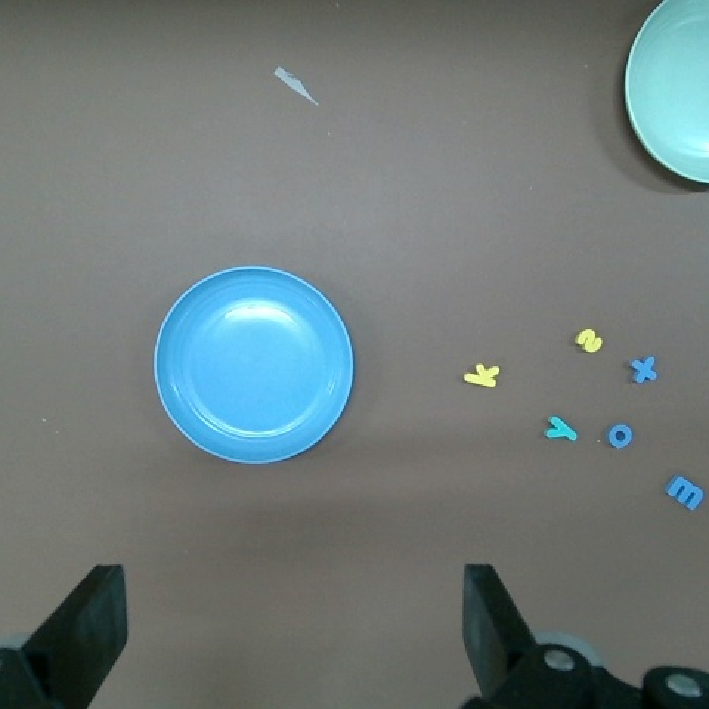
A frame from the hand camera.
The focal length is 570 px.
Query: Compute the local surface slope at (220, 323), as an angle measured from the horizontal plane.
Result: 4°
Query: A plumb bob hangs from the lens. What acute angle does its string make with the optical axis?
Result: 5°
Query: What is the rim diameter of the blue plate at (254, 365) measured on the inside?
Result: 0.18 meters
